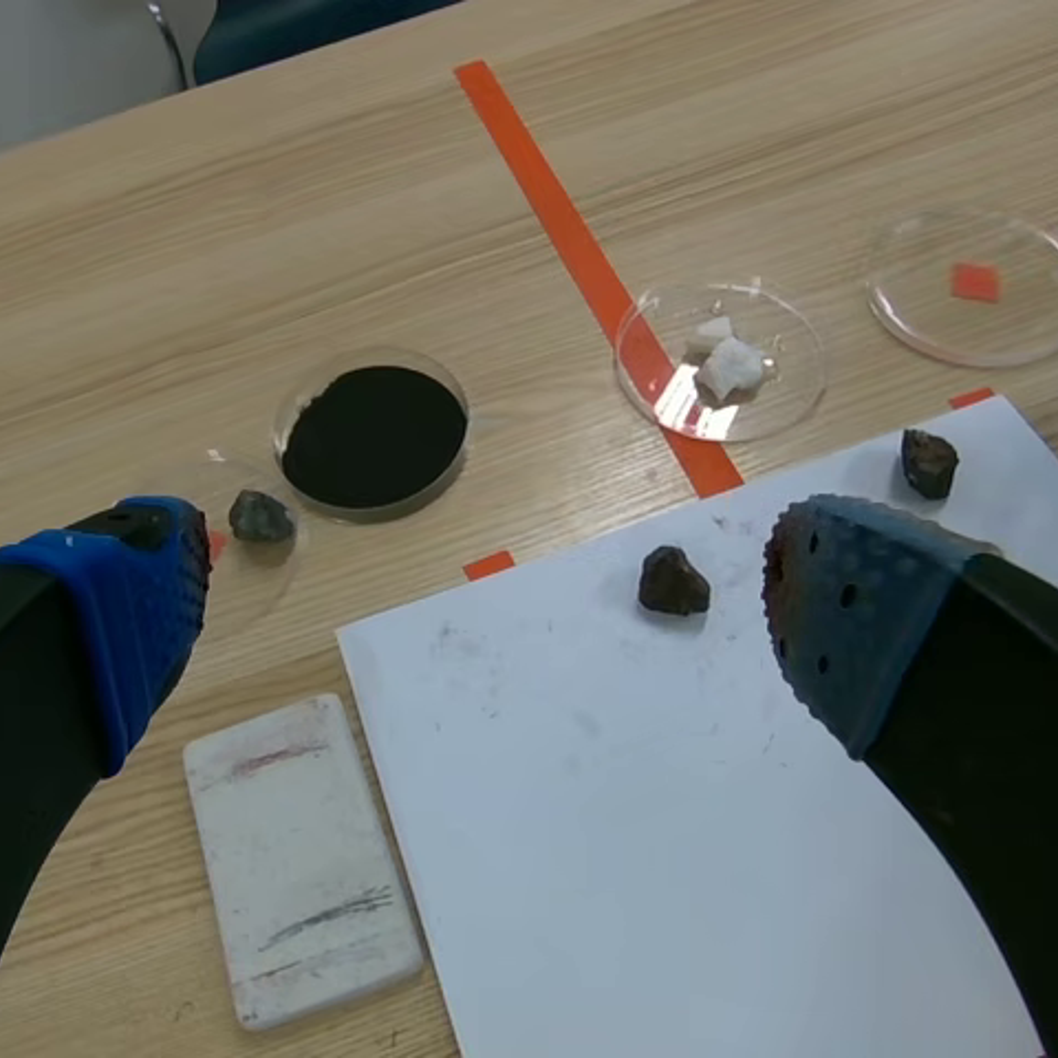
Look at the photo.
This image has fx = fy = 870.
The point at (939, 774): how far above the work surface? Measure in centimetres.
21.9

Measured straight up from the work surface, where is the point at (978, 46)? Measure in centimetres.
0.0

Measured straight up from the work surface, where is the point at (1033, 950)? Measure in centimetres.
21.9

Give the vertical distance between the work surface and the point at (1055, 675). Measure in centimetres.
23.9

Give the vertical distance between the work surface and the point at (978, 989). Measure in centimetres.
0.0

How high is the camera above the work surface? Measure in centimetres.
31.6

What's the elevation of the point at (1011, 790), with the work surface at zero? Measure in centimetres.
22.7

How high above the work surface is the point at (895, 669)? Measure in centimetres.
22.2

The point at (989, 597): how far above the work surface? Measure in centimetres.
23.7

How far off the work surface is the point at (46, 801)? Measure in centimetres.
22.8

